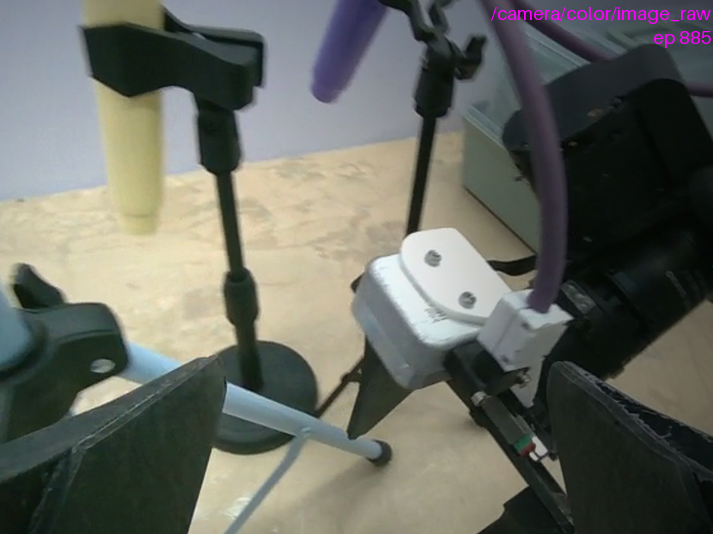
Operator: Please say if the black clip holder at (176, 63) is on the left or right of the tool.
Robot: left
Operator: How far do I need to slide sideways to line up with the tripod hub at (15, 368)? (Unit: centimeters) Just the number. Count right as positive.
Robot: -11
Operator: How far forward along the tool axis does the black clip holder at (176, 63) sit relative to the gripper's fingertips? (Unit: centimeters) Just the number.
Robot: 18
